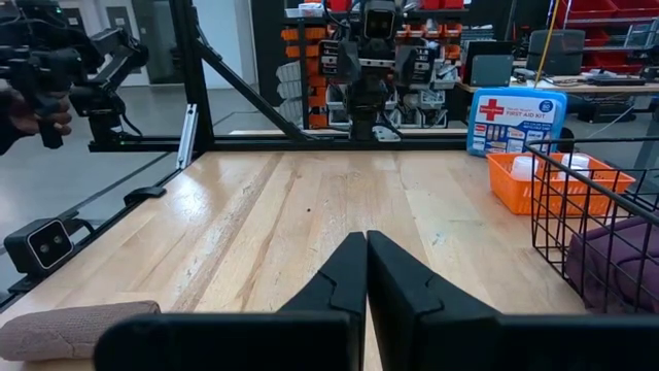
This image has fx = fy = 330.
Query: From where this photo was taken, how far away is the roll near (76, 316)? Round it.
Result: 0.27 m
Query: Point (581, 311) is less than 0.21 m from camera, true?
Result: No
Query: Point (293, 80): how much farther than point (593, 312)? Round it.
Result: 2.72 m
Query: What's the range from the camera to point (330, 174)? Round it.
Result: 0.62 m
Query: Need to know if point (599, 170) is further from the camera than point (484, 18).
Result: No
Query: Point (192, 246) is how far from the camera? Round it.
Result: 0.41 m
